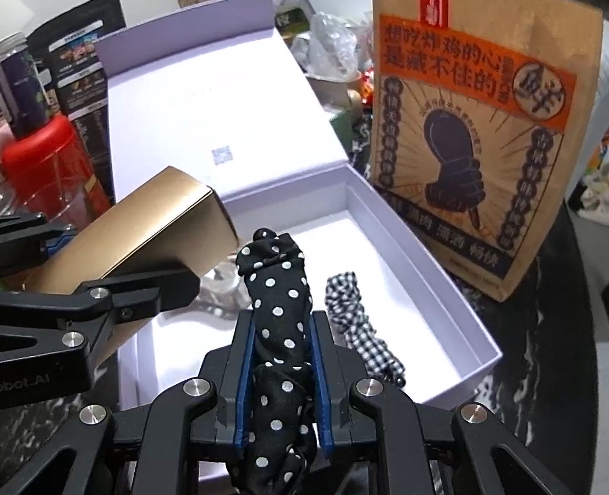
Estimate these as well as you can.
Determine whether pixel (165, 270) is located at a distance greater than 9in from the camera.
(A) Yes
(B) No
B

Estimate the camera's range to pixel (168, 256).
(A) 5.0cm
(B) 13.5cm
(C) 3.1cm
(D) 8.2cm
B

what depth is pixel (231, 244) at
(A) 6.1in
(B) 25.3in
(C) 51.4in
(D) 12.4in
A

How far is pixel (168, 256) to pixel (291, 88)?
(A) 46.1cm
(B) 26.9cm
B

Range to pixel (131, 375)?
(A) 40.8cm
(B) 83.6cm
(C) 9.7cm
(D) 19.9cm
D

